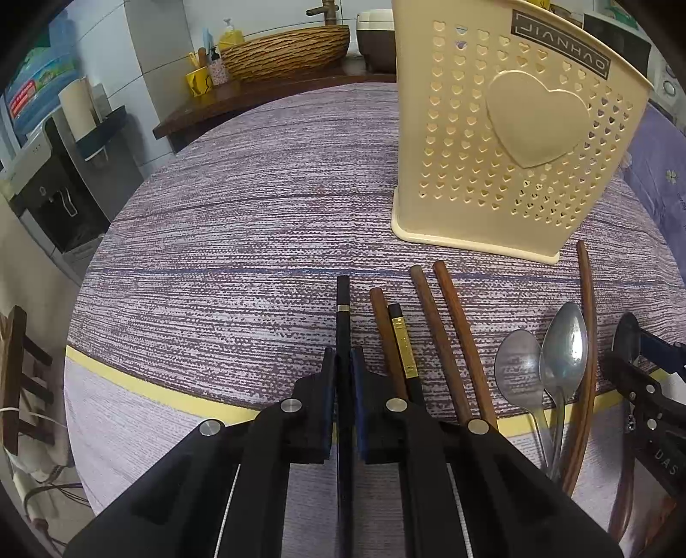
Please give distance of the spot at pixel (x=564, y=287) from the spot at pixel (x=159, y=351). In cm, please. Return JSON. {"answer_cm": 28.1}
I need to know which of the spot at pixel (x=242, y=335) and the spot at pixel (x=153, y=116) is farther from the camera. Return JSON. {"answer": "spot at pixel (x=153, y=116)"}
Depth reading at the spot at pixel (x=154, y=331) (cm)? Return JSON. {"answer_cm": 14.6}
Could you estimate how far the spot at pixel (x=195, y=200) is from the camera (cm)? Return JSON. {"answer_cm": 22.1}
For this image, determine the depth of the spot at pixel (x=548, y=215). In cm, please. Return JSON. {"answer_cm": 11.9}
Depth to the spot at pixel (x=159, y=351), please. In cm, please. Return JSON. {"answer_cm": 13.7}
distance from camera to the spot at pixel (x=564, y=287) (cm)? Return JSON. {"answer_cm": 13.8}
